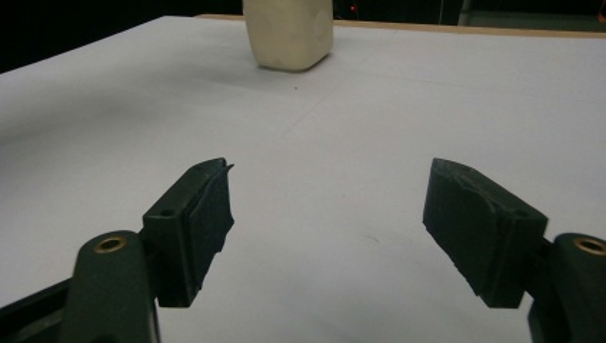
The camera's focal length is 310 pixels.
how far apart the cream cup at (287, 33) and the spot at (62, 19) about 619 millimeters
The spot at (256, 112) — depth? about 290 millimeters
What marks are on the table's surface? It has a few faint lines and tiny dark specks.
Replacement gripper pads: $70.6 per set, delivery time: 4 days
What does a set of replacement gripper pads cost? $70.6 per set
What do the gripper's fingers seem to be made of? They seem to be made of dark plastic or rubber with brass-coloured inserts.
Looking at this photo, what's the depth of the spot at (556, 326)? about 61 millimeters
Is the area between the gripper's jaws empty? Yes, it's empty.
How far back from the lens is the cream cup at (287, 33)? about 316 millimeters
